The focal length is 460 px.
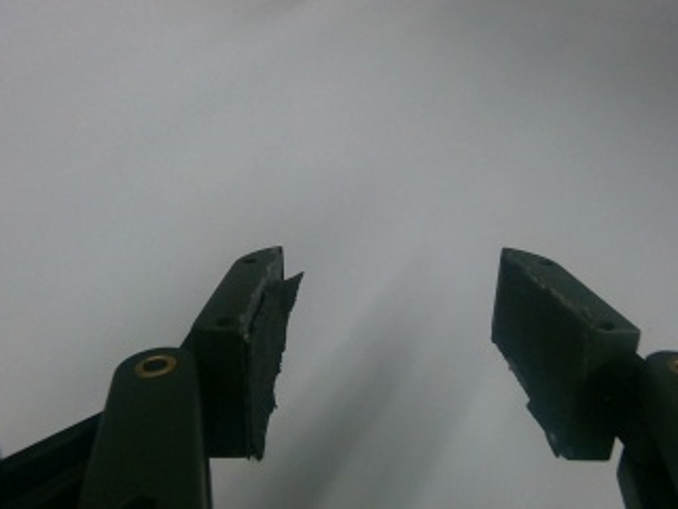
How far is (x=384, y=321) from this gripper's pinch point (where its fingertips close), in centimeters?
5.7

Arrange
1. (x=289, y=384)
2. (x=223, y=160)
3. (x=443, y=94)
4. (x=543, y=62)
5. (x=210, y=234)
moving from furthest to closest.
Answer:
1. (x=543, y=62)
2. (x=443, y=94)
3. (x=223, y=160)
4. (x=210, y=234)
5. (x=289, y=384)

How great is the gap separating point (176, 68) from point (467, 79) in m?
0.152

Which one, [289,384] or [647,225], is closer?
[289,384]

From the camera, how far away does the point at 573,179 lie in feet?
0.706

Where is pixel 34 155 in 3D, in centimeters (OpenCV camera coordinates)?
(-12.7, -4.1, 19.4)

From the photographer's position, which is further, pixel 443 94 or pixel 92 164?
pixel 443 94

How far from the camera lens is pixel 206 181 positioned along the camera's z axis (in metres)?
0.195

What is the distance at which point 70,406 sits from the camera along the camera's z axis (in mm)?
143

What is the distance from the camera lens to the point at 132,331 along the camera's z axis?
158 millimetres

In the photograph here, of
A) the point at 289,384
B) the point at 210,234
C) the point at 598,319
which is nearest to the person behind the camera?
the point at 598,319

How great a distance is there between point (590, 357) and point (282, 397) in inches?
4.08

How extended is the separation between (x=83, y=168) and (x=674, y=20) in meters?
0.374

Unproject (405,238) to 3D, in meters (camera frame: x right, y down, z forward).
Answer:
(0.027, -0.007, 0.188)

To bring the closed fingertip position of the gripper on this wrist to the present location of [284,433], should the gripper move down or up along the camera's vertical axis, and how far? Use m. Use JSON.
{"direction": "down", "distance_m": 0.048}

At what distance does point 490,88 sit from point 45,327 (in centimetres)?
23.2

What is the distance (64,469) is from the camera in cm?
6.3

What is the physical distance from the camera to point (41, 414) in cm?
14.1

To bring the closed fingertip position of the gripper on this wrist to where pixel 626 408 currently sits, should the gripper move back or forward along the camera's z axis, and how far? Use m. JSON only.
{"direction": "back", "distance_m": 0.046}

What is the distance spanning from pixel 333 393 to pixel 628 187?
172mm

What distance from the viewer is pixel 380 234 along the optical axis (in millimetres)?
188

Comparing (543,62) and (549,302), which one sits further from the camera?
(543,62)

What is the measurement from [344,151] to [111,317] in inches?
4.63

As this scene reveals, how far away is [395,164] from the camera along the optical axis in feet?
0.689

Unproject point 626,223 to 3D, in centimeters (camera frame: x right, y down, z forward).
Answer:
(13.0, -1.4, 20.3)

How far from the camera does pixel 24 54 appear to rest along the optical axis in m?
0.227

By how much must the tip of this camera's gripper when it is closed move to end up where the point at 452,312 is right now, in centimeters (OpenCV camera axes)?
(3.0, 1.4, 5.9)
